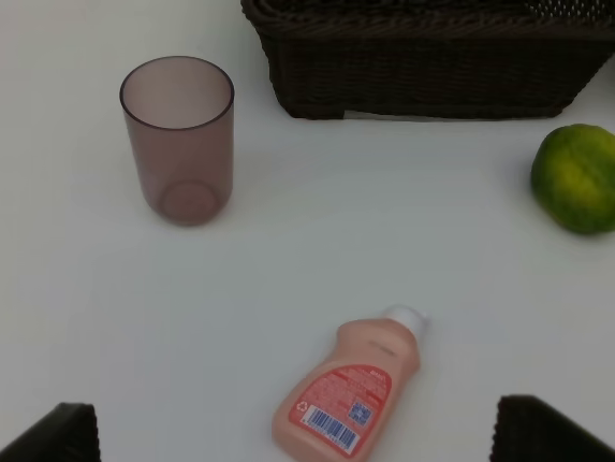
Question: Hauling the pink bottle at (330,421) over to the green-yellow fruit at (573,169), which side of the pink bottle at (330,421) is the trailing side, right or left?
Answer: left

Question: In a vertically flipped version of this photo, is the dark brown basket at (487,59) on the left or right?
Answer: right

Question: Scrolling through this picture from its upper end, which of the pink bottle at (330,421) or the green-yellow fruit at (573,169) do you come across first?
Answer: the green-yellow fruit

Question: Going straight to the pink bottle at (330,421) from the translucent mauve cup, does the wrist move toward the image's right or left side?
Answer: right

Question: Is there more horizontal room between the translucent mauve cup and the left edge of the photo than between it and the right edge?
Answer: no

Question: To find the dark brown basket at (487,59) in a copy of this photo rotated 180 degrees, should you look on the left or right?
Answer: left

